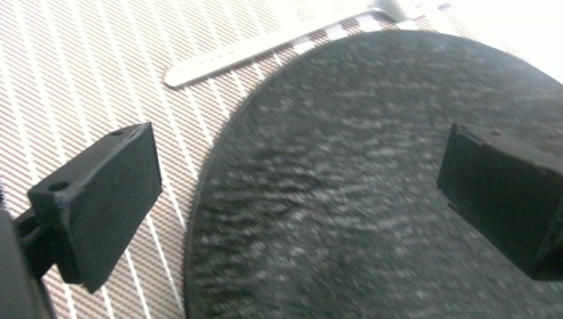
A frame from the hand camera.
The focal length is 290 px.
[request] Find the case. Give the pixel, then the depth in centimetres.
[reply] Not in the image.
[request] Give a pixel on the plate, and its distance along the optical axis in centimetres.
[reply] x=391, y=193, 13.2 cm
[request] Give the depth of the striped placemat @ x=80, y=85 relative to the camera.
[reply] ~13.7 cm.
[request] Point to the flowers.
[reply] Not in the image.
